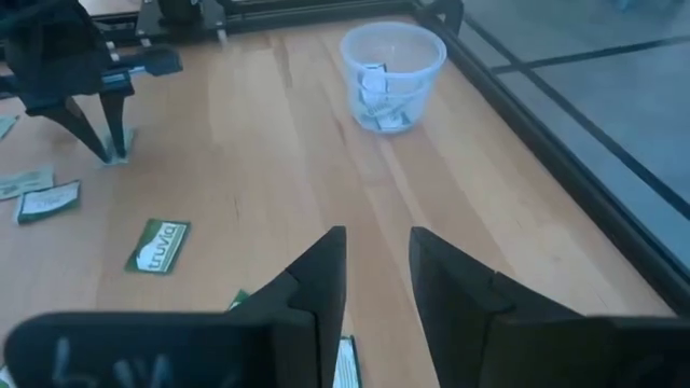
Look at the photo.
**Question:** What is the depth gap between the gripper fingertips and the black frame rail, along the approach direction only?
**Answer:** 154 mm

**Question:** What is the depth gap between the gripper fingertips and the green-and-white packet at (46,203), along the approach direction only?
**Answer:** 204 mm

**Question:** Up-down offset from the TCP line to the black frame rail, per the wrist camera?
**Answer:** Down: 90 mm

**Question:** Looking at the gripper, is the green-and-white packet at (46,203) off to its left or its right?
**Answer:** Left

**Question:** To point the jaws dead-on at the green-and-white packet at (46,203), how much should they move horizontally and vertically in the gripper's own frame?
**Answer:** Left: 291 mm / down: 68 mm

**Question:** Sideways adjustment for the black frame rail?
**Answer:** Right: 239 mm

